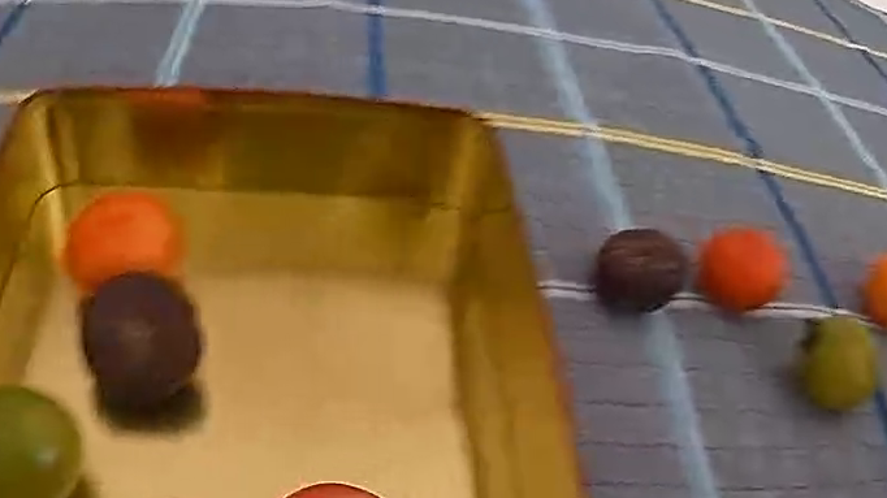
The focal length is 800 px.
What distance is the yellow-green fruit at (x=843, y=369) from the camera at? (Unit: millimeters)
252 millimeters.
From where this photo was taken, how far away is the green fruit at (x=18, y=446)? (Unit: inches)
7.8 inches.
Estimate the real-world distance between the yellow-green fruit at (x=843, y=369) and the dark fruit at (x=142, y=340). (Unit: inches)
9.7 inches.
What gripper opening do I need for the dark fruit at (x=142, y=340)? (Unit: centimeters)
3.6 centimeters.
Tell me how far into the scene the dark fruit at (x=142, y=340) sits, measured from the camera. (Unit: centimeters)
23.3 centimeters.
